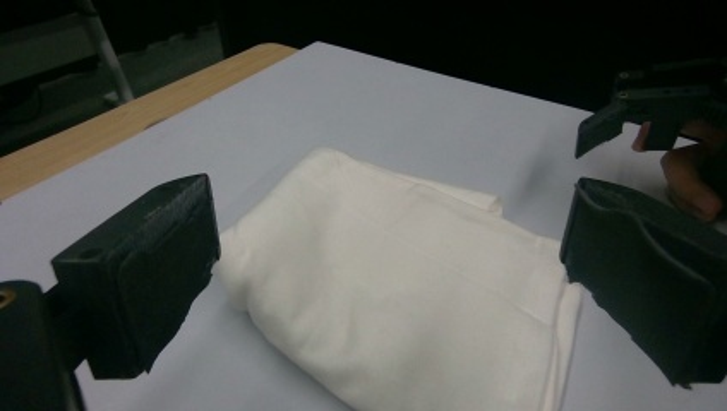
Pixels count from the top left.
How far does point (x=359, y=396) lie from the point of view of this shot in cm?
Roughly 18.2 centimeters.
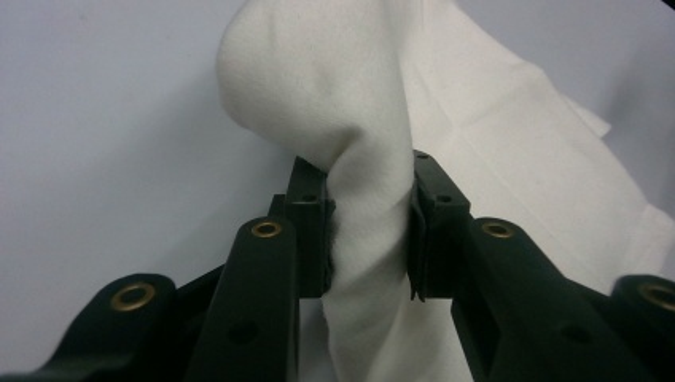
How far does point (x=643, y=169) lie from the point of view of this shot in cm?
Roughly 19.8 centimeters.
